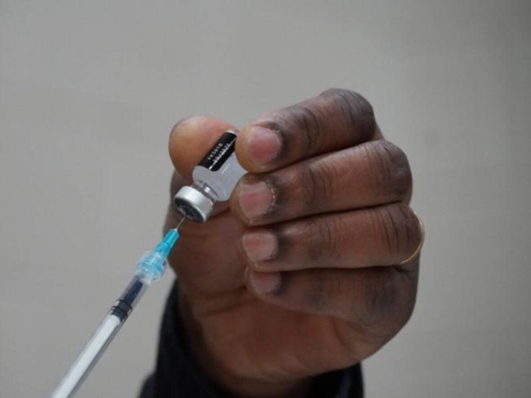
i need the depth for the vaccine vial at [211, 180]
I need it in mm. 287 mm.
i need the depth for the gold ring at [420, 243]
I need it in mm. 297 mm.
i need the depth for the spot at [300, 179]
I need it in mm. 279 mm.
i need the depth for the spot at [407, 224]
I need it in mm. 293 mm.
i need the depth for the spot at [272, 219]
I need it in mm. 279 mm.
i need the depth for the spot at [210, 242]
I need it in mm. 357 mm.
